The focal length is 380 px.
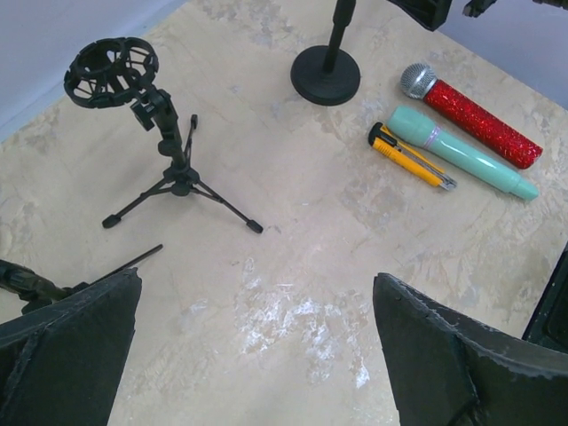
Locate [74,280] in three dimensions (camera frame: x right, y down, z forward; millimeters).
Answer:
(-255, 82, 455)

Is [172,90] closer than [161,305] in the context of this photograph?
No

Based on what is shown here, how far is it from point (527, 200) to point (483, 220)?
8.4 centimetres

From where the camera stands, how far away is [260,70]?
601mm

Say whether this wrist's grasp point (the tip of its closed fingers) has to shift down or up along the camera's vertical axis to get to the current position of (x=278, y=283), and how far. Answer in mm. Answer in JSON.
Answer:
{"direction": "down", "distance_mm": 63}

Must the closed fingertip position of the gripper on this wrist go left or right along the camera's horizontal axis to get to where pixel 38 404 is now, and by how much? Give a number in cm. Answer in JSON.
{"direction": "left", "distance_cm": 4.3}

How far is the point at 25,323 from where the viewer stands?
0.293ft

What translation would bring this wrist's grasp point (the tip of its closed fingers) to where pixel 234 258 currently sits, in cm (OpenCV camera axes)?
(-5.2, 3.3, 33.7)

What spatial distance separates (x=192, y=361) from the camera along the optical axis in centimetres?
43.5

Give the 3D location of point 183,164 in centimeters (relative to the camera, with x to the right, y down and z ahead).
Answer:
(-11.7, -5.6, 44.1)

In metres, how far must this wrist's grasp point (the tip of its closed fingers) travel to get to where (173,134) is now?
0.262

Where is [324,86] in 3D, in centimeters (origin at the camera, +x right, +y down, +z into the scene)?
(6.1, -19.3, 58.4)

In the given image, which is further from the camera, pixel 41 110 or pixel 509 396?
pixel 41 110

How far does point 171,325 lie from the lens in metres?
0.447

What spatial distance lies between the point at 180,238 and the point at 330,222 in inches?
7.83

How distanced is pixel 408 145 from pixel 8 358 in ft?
1.867

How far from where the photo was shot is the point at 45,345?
0.084 meters

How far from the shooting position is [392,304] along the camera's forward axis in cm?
12.4

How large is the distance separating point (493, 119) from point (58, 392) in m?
0.628

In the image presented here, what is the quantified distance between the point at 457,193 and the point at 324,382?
32.5 centimetres

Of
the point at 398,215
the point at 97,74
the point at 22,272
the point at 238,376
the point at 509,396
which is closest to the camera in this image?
the point at 509,396

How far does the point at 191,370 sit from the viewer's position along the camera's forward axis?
0.431 m

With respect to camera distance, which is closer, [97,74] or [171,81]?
[97,74]

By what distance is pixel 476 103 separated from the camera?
0.622 m

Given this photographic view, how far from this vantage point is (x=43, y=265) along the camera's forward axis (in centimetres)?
45.7

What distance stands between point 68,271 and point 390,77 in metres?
0.551

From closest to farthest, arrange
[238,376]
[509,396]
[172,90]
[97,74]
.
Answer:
1. [509,396]
2. [97,74]
3. [238,376]
4. [172,90]
